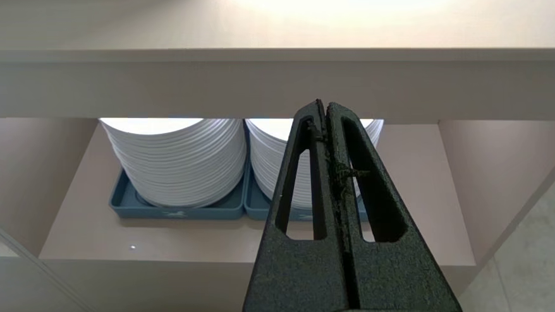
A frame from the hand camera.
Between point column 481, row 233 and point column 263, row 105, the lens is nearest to point column 263, row 105.
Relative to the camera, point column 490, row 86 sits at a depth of 39.4 centimeters.
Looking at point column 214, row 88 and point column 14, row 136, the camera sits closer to point column 214, row 88.
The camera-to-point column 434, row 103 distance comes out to 41.6 centimeters.
